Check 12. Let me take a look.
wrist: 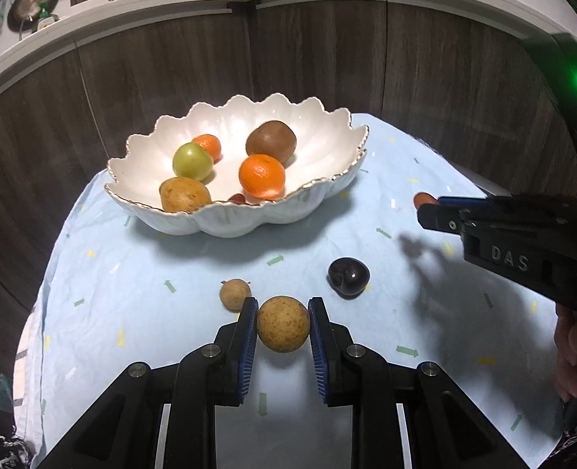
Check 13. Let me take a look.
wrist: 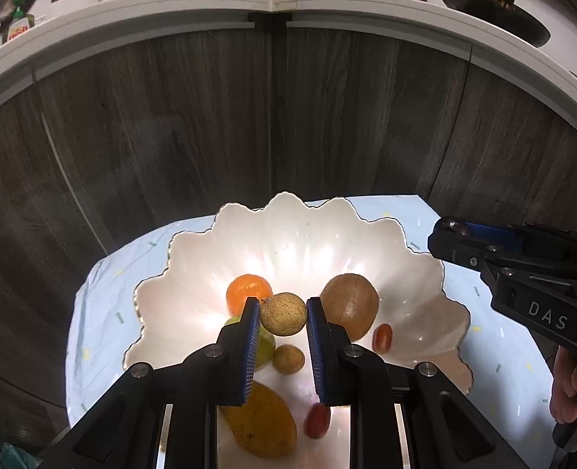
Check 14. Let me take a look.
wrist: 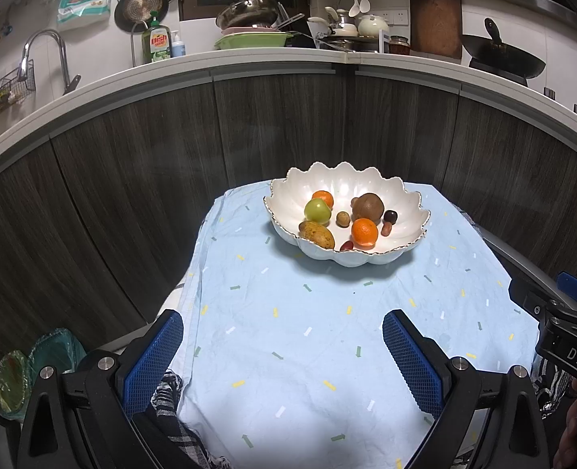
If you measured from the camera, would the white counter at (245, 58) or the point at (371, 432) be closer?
the point at (371, 432)
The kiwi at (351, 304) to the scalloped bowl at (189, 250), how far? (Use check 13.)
154mm
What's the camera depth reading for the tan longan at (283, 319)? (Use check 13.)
104mm
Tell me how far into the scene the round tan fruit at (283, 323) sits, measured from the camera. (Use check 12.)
100mm
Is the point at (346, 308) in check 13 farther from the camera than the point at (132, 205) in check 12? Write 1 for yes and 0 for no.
1
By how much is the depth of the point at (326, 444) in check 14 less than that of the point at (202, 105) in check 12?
152mm
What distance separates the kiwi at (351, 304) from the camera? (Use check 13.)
193mm
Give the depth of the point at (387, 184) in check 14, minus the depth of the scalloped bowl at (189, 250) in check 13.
253mm
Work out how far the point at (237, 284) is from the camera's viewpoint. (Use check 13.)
215mm
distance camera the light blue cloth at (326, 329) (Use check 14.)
285mm
